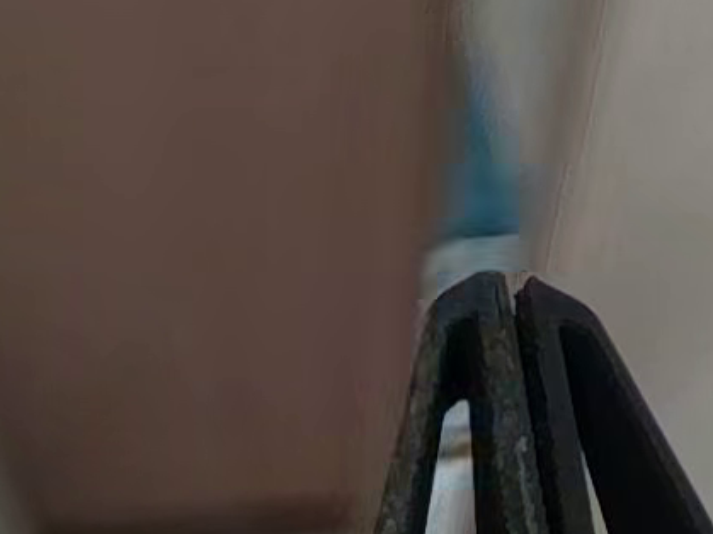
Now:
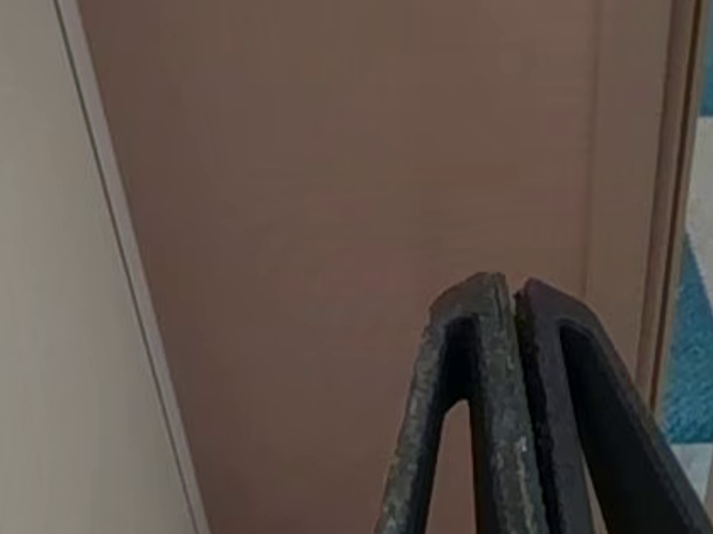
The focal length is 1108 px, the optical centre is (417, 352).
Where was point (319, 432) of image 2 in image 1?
[77, 276]
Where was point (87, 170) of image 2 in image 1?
out of view
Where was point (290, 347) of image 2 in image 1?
[34, 191]
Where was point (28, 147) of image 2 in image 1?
out of view
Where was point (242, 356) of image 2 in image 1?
out of view
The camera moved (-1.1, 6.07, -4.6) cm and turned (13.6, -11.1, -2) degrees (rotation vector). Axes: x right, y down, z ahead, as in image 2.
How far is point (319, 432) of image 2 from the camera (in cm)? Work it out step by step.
Same point in image 1: (77, 276)
Lens distortion: small
With the camera's turn undone = (77, 276) rotated by (-13.6, 11.1, 2) degrees = (298, 532)
Parallax in y = 532 - 432 = 100 px
Pixels from centre = 532 - 352 = 180 px
Depth = (focal length * move down - pixels from centre * move ahead) / parallax = (1108 * 6.07 - 180 * (-4.6)) / 100 = (6725.56 - (-828)) / 100 = 7553.56 / 100 = 75.5 cm
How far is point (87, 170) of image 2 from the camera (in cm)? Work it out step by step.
Same point in image 1: out of view, so can't triangulate
Depth by eye ≈ 55.6 cm
